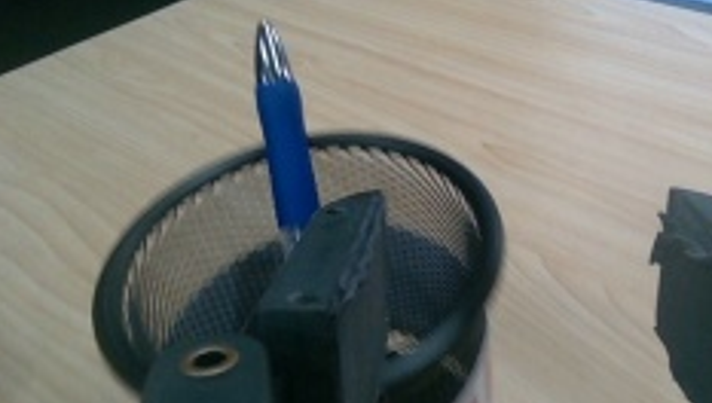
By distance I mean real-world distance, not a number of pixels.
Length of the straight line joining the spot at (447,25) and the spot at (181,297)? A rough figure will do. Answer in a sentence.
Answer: The straight-line distance between the spot at (447,25) and the spot at (181,297) is 337 mm.
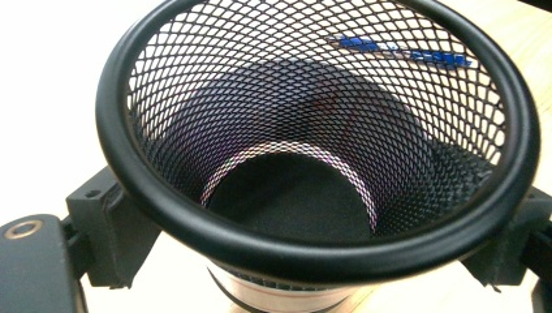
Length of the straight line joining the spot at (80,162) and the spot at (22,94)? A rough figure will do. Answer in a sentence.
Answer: The straight-line distance between the spot at (80,162) and the spot at (22,94) is 112 mm.
